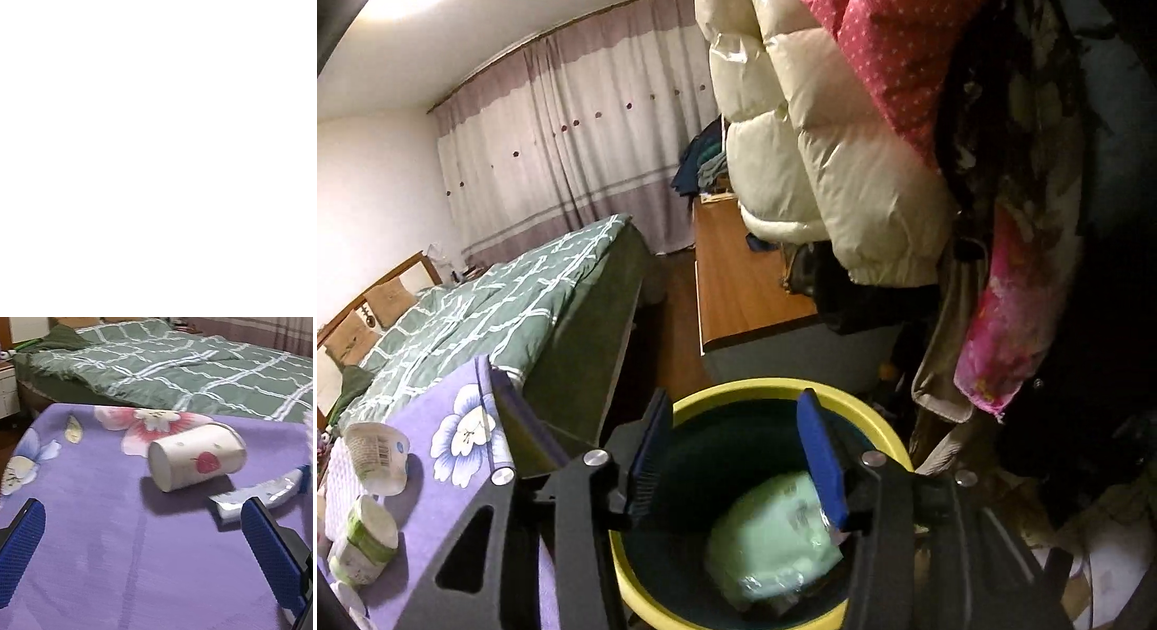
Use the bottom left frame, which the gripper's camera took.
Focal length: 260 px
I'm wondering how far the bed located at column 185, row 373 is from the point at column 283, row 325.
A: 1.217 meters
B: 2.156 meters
B
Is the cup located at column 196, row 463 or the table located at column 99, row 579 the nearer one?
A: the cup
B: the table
B
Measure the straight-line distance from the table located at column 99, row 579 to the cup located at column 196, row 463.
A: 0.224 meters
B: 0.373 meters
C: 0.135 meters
C
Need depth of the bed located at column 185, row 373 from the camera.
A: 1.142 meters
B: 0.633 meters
A
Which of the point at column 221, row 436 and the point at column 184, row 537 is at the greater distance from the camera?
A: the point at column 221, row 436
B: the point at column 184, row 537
A
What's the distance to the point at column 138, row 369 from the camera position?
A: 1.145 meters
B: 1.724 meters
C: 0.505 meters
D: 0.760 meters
A
